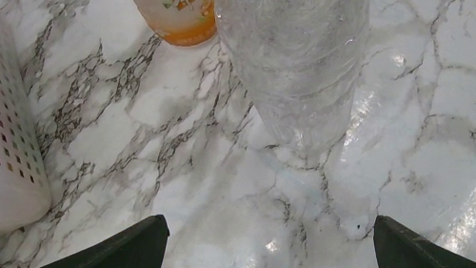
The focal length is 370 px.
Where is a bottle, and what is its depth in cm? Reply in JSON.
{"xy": [293, 1], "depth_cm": 11.6}
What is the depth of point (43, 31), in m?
0.325
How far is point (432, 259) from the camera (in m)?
0.097
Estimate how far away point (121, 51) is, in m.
0.314
